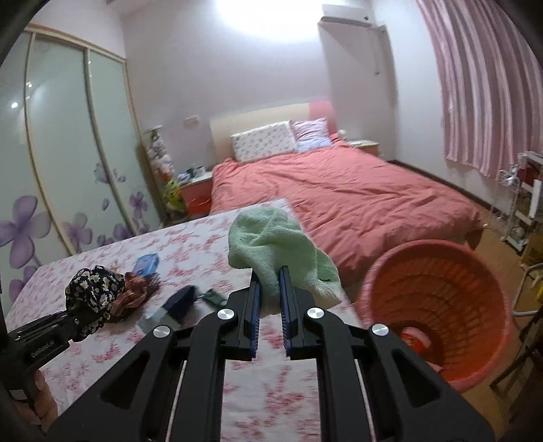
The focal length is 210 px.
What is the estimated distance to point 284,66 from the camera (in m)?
1.972

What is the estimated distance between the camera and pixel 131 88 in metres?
1.702

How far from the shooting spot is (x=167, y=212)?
2.387 metres

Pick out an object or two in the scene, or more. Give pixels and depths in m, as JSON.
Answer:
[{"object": "dark blue pouch", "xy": [180, 299], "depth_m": 0.246}, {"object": "coral quilt", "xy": [339, 190], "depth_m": 1.175}, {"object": "round orange plastic basket", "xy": [438, 306], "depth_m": 0.315}, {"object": "dark green tube", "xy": [214, 296], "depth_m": 0.290}, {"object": "crumpled pale green terry towel", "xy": [272, 245], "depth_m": 0.112}]

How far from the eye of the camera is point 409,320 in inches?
14.68

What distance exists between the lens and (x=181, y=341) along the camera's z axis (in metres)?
0.064

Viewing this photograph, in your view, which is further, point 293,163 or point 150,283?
point 293,163

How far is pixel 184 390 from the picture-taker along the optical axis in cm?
3.9

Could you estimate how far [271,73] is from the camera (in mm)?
1991

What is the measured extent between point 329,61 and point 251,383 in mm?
2932

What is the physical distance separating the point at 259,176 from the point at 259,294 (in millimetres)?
1660

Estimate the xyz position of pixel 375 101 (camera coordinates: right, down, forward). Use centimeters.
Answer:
(144.3, -166.0, 229.5)

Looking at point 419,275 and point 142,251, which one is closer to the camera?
point 419,275

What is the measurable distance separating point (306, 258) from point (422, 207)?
3.225ft

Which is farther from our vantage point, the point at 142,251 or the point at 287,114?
the point at 287,114

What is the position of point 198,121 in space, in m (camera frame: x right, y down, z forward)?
(-0.828, -1.136, 2.101)

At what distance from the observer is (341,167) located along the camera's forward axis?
152.8 cm

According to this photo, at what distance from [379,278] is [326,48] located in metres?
2.826
